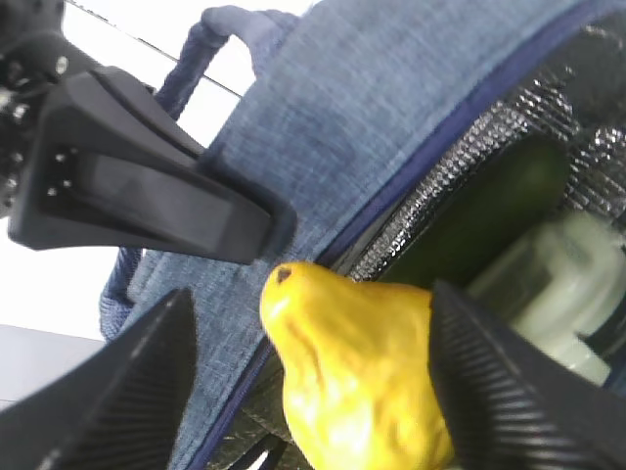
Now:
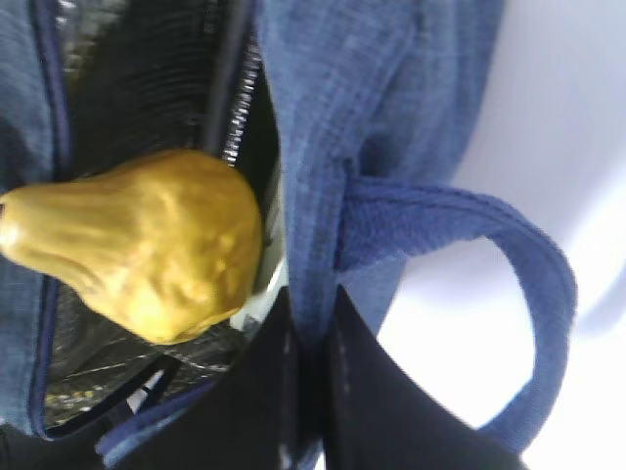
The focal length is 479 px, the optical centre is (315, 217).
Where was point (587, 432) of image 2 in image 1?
out of view
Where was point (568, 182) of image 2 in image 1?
out of view
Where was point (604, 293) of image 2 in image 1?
out of view
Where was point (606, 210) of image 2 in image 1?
out of view
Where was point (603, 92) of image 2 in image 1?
out of view
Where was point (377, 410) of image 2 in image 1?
on the gripper
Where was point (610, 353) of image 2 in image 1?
out of view
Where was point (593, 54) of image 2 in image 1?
out of view
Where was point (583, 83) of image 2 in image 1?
out of view
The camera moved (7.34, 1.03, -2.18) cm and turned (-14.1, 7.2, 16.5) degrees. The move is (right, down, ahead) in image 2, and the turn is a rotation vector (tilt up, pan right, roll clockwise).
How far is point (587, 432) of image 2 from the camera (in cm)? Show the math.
Same point in image 1: out of view, so can't triangulate
Estimated depth ≈ 22.1 cm
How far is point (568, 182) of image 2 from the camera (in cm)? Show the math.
Same point in image 1: out of view, so can't triangulate
Estimated depth ≈ 21.6 cm
